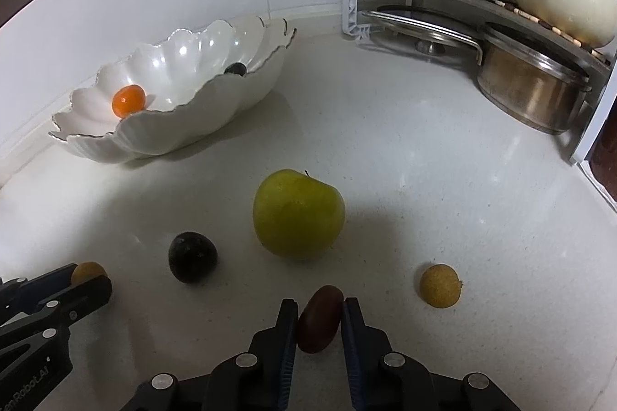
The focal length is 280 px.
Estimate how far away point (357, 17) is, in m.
0.362
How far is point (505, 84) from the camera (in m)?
0.246
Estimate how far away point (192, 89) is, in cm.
29.5
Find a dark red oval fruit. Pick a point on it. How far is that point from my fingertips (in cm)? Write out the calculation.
Where the fingertips would meet: at (321, 308), depth ≈ 12.9 cm
Dark red oval fruit: at (318, 321), depth ≈ 11.4 cm
Forward = object depth − fingertip depth = 11.4 − 12.9 = -1.5 cm
Right of the fingertips ≈ -0.1 cm
Down from the fingertips ≈ 0.1 cm
Straight-line distance = √(forward² + right² + down²) = √((-1.5)² + (-0.1)² + 0.1²) = 1.5 cm
